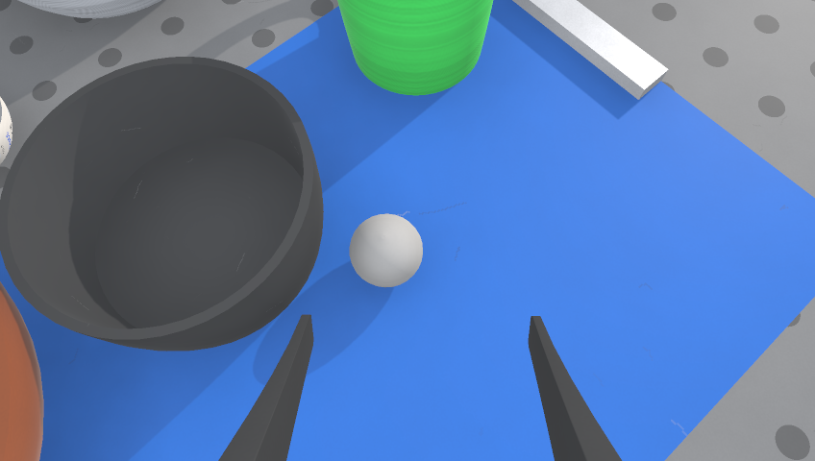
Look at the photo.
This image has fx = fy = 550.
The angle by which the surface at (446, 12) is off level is 88°.
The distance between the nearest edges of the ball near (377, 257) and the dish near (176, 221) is 1.2 cm.
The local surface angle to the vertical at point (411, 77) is 4°.
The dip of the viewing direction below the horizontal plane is 68°.
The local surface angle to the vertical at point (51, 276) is 4°.
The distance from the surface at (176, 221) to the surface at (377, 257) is 9.5 cm.
